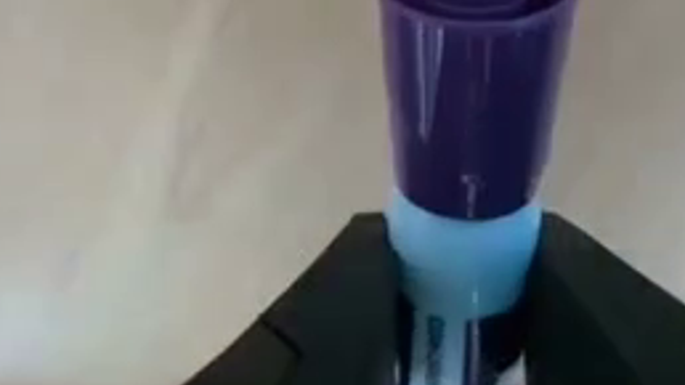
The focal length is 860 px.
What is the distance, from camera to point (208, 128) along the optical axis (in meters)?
0.14

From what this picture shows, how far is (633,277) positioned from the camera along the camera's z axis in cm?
8.5

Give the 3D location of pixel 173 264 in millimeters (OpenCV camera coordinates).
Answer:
(-29, 12, 151)

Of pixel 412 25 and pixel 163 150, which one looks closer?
pixel 412 25

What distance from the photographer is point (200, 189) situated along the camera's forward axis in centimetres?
14.3

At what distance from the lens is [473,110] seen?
0.08m

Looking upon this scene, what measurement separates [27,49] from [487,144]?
0.290 ft

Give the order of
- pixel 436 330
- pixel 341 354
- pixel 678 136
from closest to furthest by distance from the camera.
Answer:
pixel 341 354 → pixel 436 330 → pixel 678 136

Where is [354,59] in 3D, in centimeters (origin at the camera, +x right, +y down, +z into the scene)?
(0.2, -2.0, 12.7)

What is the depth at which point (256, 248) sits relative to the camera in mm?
146

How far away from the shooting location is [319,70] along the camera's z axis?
0.13m

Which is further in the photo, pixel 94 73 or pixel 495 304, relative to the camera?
pixel 94 73

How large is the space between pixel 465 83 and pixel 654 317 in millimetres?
26

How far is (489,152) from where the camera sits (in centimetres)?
8.0

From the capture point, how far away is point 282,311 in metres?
0.08

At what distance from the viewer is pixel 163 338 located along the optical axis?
0.523 ft

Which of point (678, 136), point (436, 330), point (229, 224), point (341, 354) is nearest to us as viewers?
point (341, 354)

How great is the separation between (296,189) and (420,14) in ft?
0.22

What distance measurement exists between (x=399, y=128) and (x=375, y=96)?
0.05 metres

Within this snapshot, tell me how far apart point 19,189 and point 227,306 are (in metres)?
0.04

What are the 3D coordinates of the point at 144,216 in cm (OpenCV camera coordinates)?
(-3.4, 0.4, 14.8)

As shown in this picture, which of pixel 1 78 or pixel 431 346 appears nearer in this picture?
pixel 431 346
